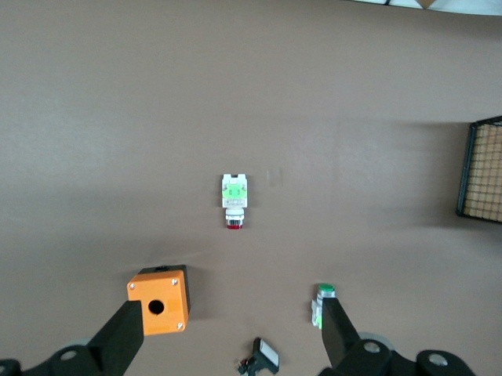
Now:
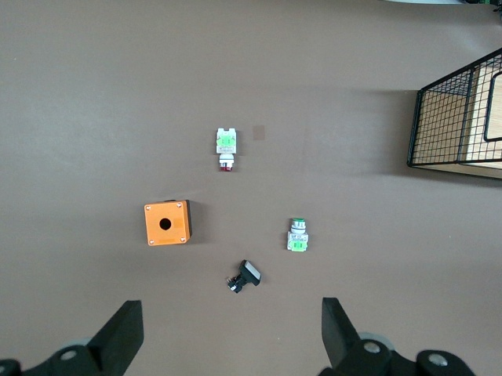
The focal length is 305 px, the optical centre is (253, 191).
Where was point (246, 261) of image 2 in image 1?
[260, 339]
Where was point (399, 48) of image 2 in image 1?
[448, 70]
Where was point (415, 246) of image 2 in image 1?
[465, 312]
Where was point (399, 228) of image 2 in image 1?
[446, 291]
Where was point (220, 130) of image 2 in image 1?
[227, 177]
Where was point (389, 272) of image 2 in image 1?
[434, 344]
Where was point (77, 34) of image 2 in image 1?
[30, 47]
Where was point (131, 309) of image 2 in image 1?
on the gripper
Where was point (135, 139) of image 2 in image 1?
[113, 188]
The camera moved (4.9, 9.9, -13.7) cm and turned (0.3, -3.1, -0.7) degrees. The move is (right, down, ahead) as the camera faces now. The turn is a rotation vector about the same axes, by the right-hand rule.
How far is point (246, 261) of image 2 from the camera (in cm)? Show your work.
Match in image 1: (260, 339)
Lens distortion: small
With the camera's turn undone = (260, 339) rotated by (-0.3, 3.1, 0.7) degrees = (275, 342)
Parallax in y = 342 - 261 = 81 px
Pixels from centre = 342 - 191 = 151 px
Depth = (focal length · move down - pixels from centre · move ahead) / parallax = (305 · 9.9 - 151 · (-13.7)) / 81 = (3019.5 - (-2068.7)) / 81 = 5088.2 / 81 = 62.8 cm
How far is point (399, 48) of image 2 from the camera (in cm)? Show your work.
Match in image 1: (448, 70)
Lens distortion: small
With the camera's turn undone = (448, 70) rotated by (-0.3, 3.1, 0.7) degrees = (473, 70)
Parallax in x = 473 - 399 = 74 px
Pixels from centre = 473 - 253 = 220 px
Depth = (focal length · move right - pixels from centre · move ahead) / parallax = (305 · 4.9 - 220 · (-13.7)) / 74 = (1494.5 - (-3014)) / 74 = 4508.5 / 74 = 60.9 cm
